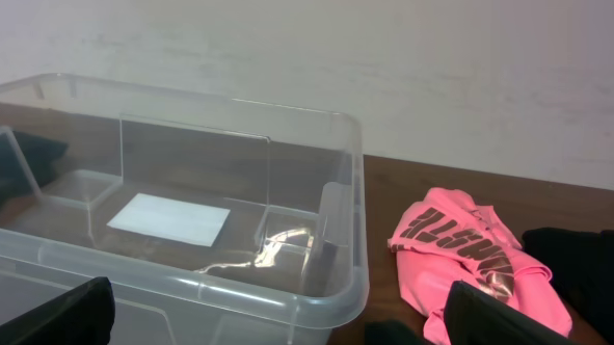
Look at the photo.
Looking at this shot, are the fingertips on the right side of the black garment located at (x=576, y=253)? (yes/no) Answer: no
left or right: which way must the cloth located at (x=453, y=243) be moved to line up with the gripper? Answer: left
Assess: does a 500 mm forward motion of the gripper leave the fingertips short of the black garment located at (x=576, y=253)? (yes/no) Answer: no
